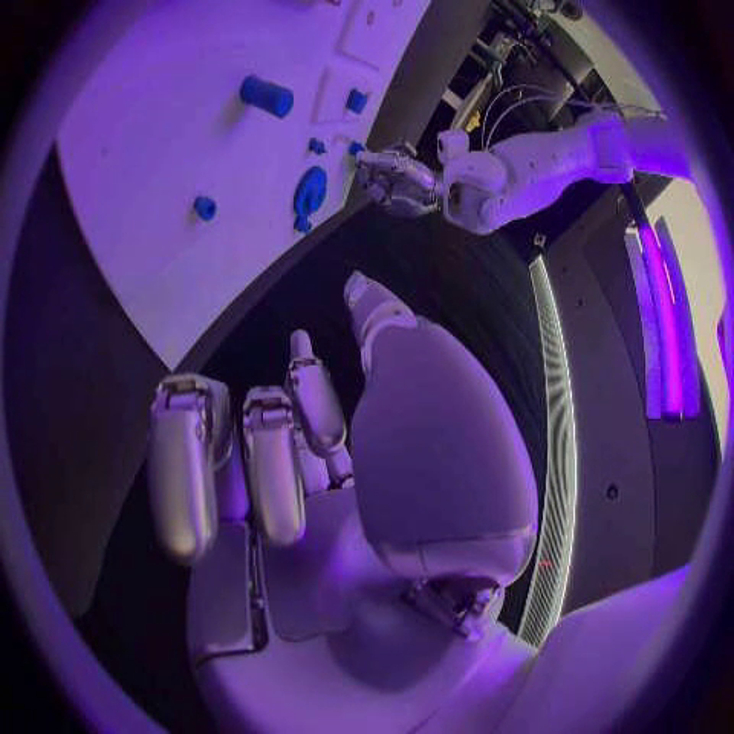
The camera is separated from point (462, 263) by 1.199 m.
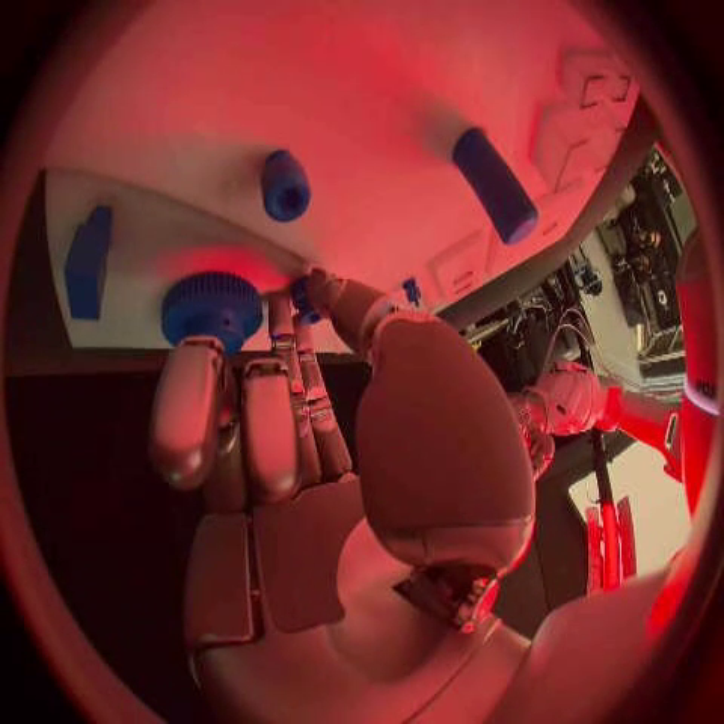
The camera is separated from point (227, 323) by 0.097 m.
